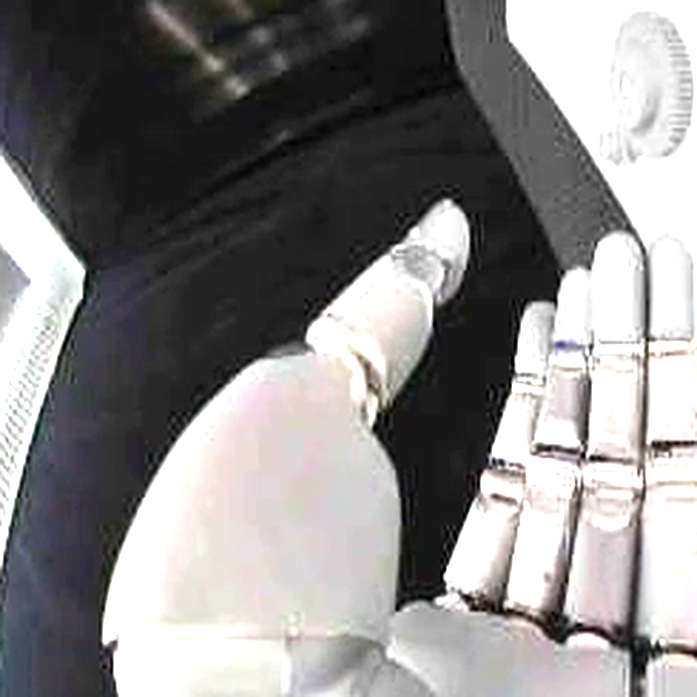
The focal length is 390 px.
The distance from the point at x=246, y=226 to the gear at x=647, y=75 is 67.7 inches.
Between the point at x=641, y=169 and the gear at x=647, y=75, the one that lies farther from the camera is the point at x=641, y=169.
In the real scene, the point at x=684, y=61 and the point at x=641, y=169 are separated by 2.9 inches, point to point.
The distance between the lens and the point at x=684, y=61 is 4.2 inches.
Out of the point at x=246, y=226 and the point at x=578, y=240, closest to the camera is the point at x=578, y=240.
